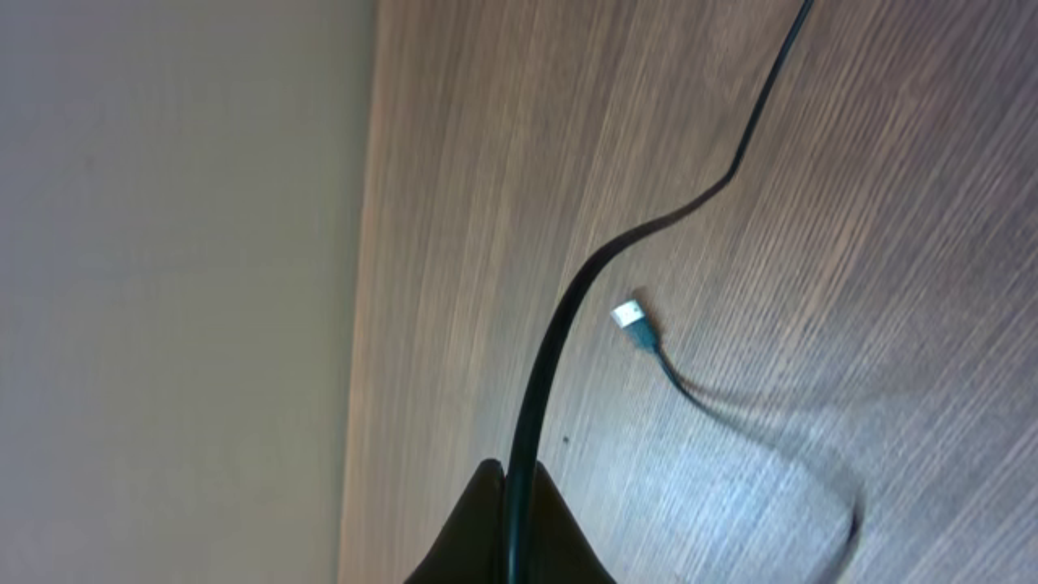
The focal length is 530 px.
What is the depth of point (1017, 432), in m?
0.214
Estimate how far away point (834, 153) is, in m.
0.238
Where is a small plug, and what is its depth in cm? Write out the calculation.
Pixel: (628, 315)
Edges: (622, 305), (651, 349)
Span in pixels = sqrt((651 - 622)**2 + (349 - 305)**2) = 53 px
Physical span ~ 3.1 cm
Depth = focal length * physical span / span in pixels = 530 * 3.1 / 53 = 31.0 cm
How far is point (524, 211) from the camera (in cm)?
36.4
